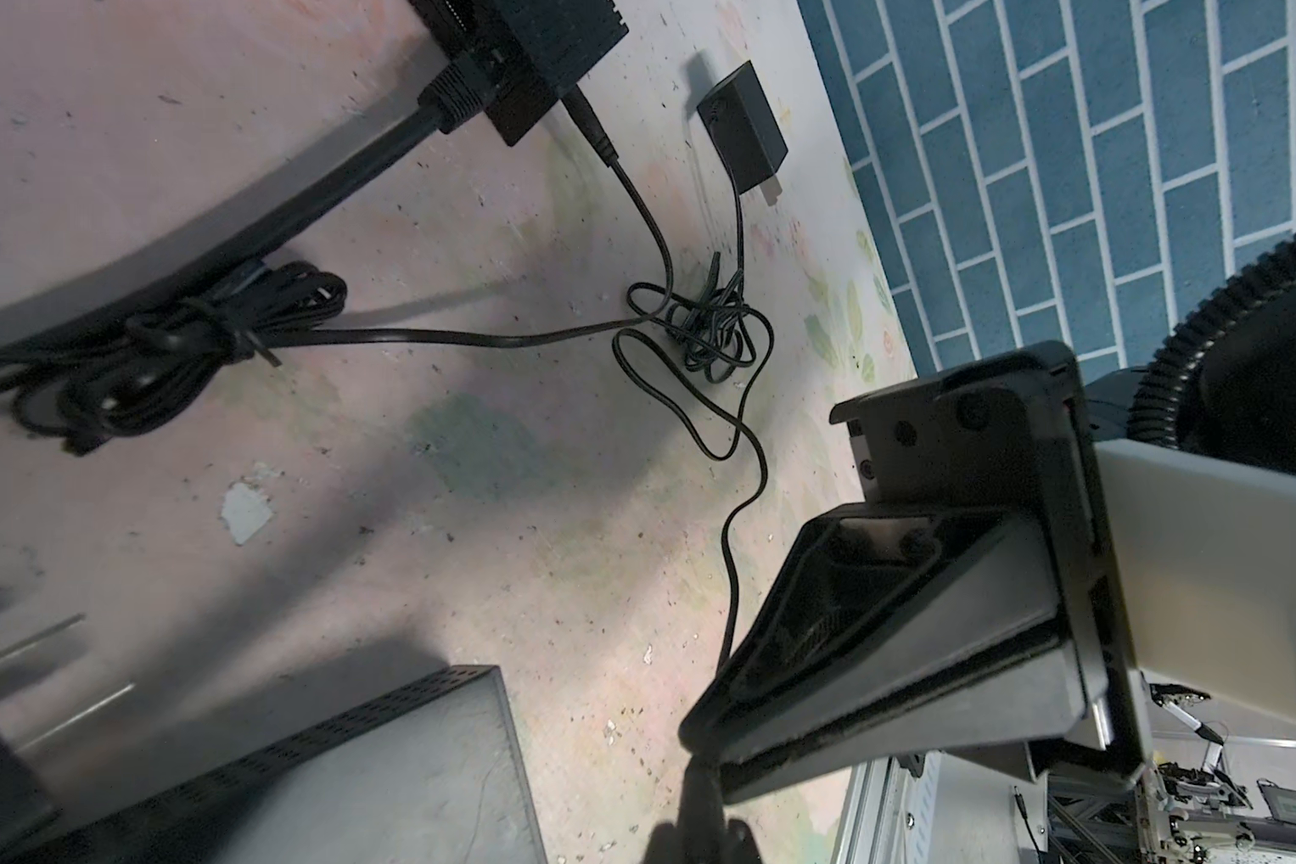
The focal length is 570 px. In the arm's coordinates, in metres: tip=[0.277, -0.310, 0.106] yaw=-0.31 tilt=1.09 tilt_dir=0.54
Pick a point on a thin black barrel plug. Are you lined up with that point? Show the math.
Thin black barrel plug: pixel (699, 788)
Going straight down, the gripper lands at: (454, 793)
Offset right in the image ~ 0.004 m
Offset up in the image ~ 0.007 m
Image right, in the arm's axes = (cos(yaw), sin(yaw)) = (cos(-0.31), sin(-0.31)) = (0.952, -0.305)
Image up, in the arm's axes = (-sin(yaw), cos(yaw)) = (0.305, 0.952)
Move = offset right * image right + offset up * image up = 0.004 * (0.952, -0.305) + 0.007 * (0.305, 0.952) = (0.006, 0.005) m
Target = tip + move = (0.277, -0.310) + (0.006, 0.005) = (0.283, -0.305) m
Distance to move = sqrt(0.006**2 + 0.005**2) = 0.008 m
Lined up (within 0.02 m)? 0.008 < 0.02, so yes
